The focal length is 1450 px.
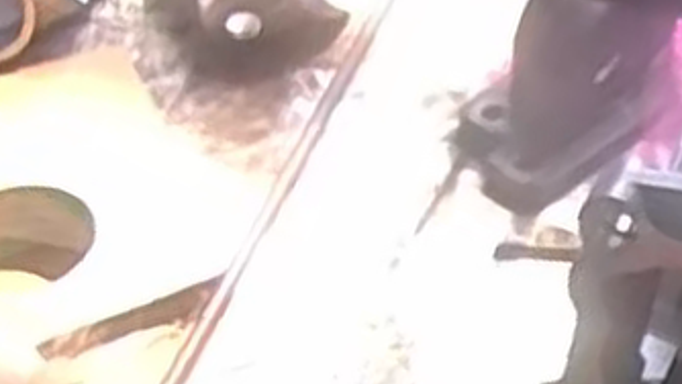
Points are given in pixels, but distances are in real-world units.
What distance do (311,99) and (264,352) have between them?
191 millimetres

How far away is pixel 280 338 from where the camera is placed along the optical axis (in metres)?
0.673

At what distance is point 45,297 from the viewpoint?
2.171 ft

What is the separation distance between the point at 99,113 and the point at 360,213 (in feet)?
0.542

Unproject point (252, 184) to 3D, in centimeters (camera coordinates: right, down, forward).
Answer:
(-4.6, -0.4, 75.3)

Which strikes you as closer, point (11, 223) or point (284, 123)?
point (11, 223)

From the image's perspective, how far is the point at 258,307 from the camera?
68.6 centimetres

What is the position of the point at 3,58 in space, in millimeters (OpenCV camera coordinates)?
(-203, -80, 862)

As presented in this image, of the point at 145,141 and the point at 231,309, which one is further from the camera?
the point at 145,141

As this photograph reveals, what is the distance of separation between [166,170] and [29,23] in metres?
0.163

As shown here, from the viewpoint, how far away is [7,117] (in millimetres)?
800

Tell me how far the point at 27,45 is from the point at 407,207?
0.269m

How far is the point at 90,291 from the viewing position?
0.663 meters

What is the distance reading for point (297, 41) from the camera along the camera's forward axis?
84.0 centimetres

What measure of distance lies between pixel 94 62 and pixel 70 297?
0.237m

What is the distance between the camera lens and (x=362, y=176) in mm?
755

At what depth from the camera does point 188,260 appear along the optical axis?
693 mm

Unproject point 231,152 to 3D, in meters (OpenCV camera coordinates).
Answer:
(-0.059, -0.022, 0.783)

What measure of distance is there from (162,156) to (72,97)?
0.276 feet

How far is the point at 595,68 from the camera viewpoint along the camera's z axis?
73.5 cm
